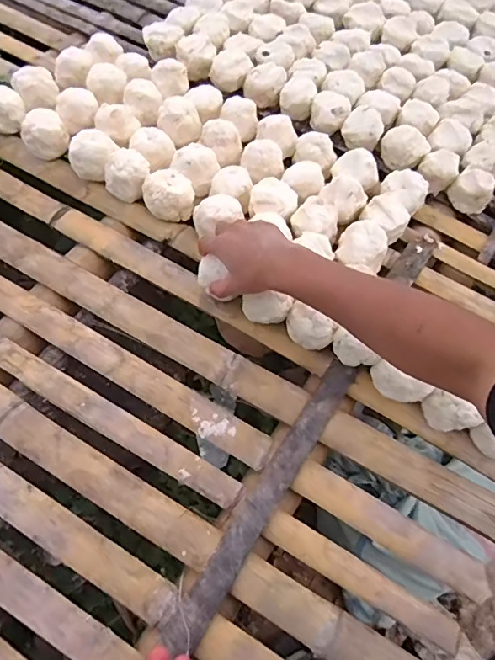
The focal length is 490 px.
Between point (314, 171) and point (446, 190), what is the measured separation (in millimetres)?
227

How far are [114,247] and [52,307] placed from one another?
125 mm

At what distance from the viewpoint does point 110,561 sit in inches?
20.86

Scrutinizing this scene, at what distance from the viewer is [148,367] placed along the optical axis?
0.639 m

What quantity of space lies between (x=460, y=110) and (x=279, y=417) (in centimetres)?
60.5

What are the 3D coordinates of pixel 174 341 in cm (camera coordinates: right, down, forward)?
(-9.7, 1.5, 65.4)

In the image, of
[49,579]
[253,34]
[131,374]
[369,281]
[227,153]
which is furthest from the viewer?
[253,34]

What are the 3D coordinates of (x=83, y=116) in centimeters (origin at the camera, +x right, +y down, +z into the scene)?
(-26.9, -35.1, 80.6)

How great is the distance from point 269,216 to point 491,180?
35.6 cm

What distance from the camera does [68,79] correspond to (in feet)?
2.788

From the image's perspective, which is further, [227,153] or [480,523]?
[227,153]

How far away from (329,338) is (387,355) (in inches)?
6.20

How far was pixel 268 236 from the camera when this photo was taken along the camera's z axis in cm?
57.5

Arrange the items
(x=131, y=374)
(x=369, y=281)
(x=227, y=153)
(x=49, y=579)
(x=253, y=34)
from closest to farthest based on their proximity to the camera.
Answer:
(x=369, y=281) < (x=49, y=579) < (x=131, y=374) < (x=227, y=153) < (x=253, y=34)

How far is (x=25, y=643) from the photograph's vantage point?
49.7cm

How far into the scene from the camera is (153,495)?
0.569 metres

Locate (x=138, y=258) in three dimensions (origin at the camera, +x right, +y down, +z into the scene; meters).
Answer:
(-0.159, -0.104, 0.715)

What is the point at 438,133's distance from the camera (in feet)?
2.654

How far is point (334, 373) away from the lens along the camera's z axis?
64.5 centimetres

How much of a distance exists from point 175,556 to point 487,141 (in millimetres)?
775

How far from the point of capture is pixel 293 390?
2.089ft

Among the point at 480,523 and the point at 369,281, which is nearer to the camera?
the point at 369,281

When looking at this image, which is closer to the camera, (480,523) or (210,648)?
(210,648)
